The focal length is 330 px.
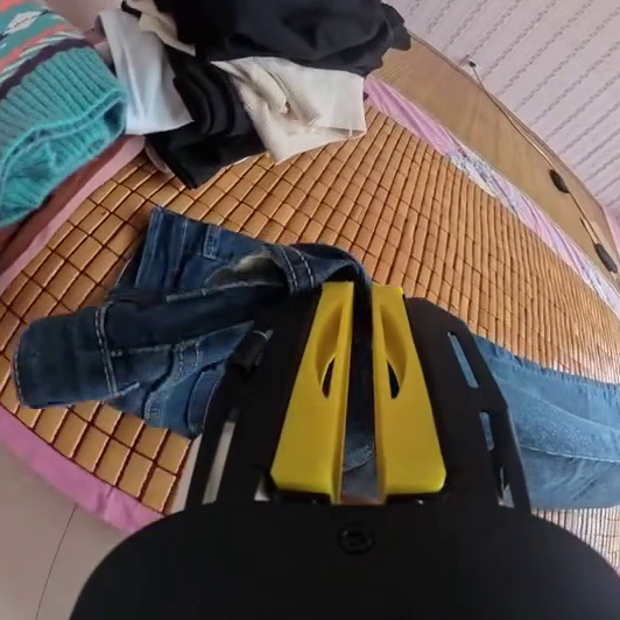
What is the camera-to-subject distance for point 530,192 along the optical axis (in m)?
0.95

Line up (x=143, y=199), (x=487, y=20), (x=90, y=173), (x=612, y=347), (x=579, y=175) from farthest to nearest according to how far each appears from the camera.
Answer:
(x=579, y=175) → (x=487, y=20) → (x=612, y=347) → (x=143, y=199) → (x=90, y=173)

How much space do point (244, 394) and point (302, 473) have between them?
2.6 cm

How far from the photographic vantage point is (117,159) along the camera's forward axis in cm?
35.0

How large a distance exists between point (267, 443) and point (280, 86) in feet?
1.13

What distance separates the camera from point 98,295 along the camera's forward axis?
0.33m

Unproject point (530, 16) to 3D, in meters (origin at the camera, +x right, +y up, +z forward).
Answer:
(1.060, 1.496, 0.972)

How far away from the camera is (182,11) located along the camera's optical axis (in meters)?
0.22

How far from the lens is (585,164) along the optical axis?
1.43 m

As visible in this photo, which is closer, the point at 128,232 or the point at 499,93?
the point at 128,232

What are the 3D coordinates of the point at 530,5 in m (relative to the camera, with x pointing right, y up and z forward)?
(1.040, 1.536, 0.922)

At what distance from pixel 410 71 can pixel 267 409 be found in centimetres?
132.8

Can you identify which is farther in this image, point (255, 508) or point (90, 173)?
point (90, 173)

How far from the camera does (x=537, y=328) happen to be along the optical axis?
628mm

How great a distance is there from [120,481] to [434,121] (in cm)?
108.4

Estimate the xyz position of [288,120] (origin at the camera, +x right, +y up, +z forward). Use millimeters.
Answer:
(-31, 210, 332)

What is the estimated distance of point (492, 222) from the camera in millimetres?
728

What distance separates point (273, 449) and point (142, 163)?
1.551 feet

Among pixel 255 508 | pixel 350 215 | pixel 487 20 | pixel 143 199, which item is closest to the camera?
pixel 255 508

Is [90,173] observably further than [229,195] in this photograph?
No

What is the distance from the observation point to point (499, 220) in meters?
0.75

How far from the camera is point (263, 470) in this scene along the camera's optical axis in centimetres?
6.7

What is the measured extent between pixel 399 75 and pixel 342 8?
83.8cm
